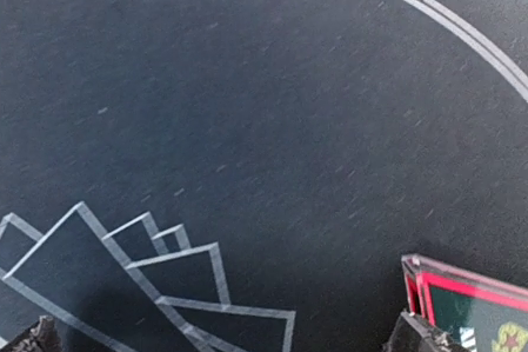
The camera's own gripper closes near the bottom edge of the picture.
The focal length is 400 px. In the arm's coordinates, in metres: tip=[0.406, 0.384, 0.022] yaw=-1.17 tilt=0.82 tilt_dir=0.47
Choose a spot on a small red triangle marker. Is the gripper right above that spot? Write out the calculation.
Small red triangle marker: at (516, 327)
Spot straight below the gripper: (231, 345)
Gap right in the picture ≈ 0.086 m
Gap up in the picture ≈ -0.006 m, ignoring height (the point only appears above the landing spot because of the viewpoint)
Picture right, in the arm's axes = (cos(yaw), sin(yaw)) = (cos(-1.17), sin(-1.17)) = (0.390, -0.921)
Picture up, in the arm's axes = (-sin(yaw), cos(yaw)) = (0.921, 0.390)
Move = gap right × picture right + gap up × picture up = 0.086 × (0.390, -0.921) + (-0.006) × (0.921, 0.390) = (0.028, -0.082) m
New position = tip + move = (0.406, 0.384) + (0.028, -0.082) = (0.434, 0.302) m
Length of the move = √(0.028² + (-0.082)²) = 0.087 m
Lined up (within 0.02 m)? 0.087 ≥ 0.02, so no
